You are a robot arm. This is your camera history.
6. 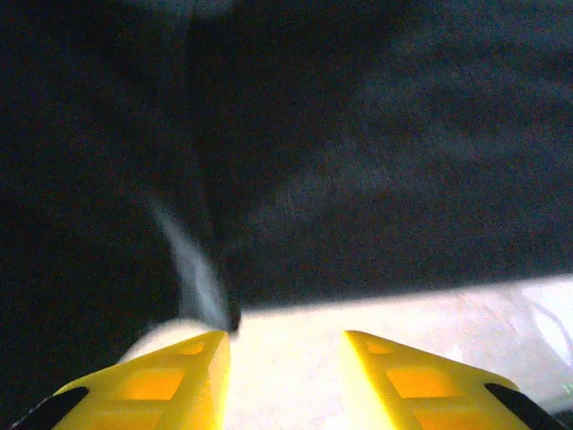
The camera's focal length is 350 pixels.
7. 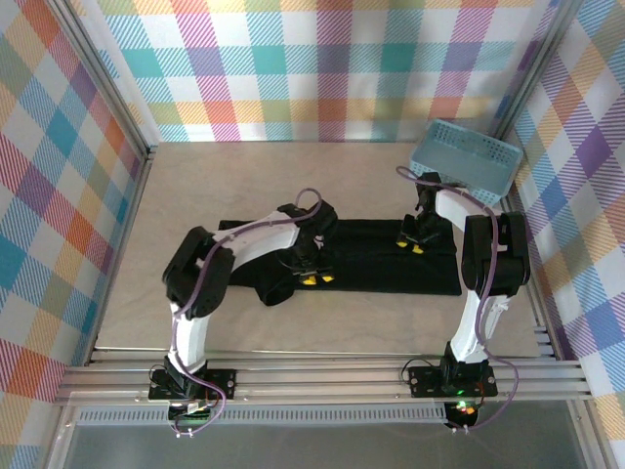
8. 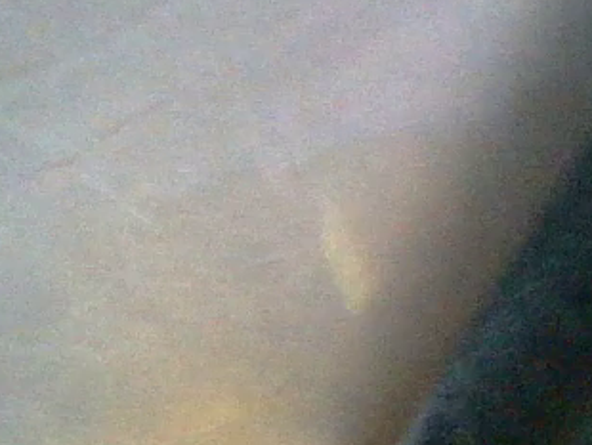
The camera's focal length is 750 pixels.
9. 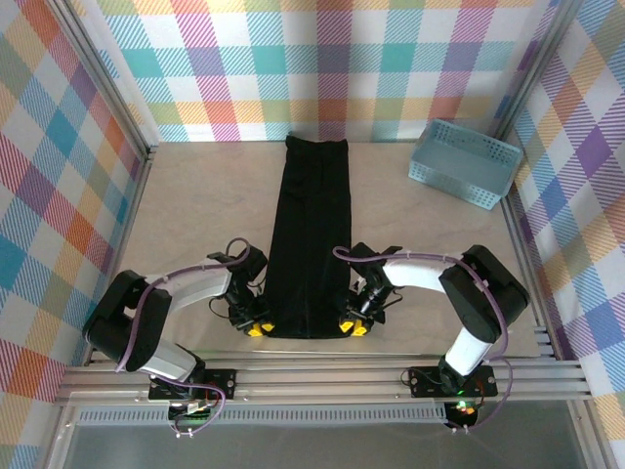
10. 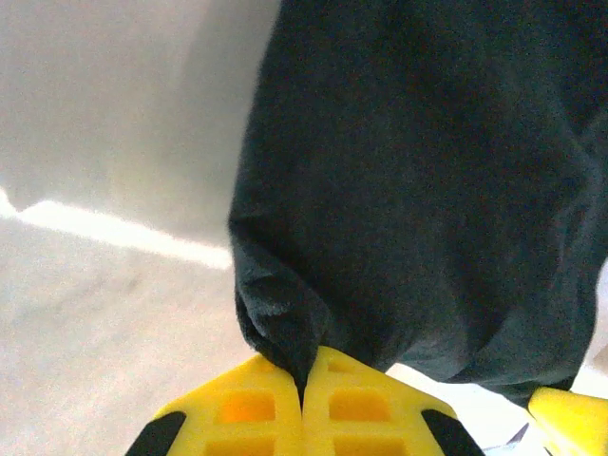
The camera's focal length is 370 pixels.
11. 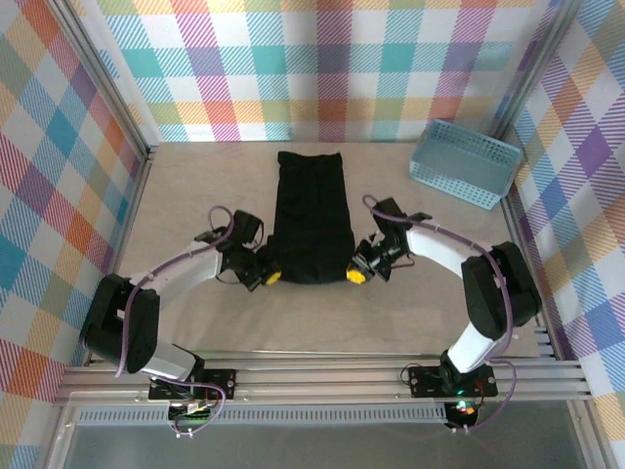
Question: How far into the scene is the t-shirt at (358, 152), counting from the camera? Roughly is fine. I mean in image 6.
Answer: Approximately 10 cm.

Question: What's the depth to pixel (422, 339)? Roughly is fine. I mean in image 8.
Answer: The camera is 6 cm from pixel (422, 339).

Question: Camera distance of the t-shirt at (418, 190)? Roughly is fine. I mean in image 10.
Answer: 15 cm, roughly.

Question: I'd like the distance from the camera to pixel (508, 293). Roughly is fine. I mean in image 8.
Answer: Approximately 6 cm.

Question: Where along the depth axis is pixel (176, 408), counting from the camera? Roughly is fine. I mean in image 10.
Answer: Pixel (176, 408) sits about 6 cm away.

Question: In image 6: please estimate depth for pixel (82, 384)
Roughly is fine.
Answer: Its depth is about 6 cm.

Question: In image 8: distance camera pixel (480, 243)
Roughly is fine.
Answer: Roughly 5 cm.

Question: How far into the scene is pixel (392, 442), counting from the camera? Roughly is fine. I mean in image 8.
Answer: 7 cm or so.

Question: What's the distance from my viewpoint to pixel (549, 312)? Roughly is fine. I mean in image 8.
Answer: It's 6 cm away.

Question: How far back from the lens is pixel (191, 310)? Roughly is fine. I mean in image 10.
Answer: I'd estimate 14 cm.

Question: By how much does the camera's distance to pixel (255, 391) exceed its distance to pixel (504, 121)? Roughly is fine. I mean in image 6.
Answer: About 5 cm.

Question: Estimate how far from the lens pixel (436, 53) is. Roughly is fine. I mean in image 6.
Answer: Somewhere near 9 cm.

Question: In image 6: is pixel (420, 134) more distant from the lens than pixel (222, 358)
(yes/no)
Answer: yes

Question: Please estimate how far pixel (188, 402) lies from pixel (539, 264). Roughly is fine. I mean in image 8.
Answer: Close to 3 cm.

